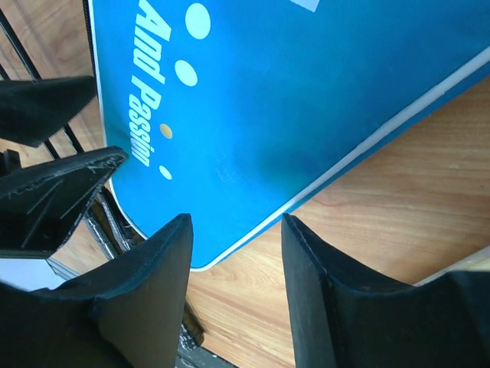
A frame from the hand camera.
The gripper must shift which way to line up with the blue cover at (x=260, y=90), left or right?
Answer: right
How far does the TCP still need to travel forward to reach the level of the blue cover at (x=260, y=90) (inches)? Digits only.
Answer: 0.9
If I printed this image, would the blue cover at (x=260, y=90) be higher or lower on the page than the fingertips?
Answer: higher
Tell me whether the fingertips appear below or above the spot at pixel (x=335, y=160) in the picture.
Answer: below
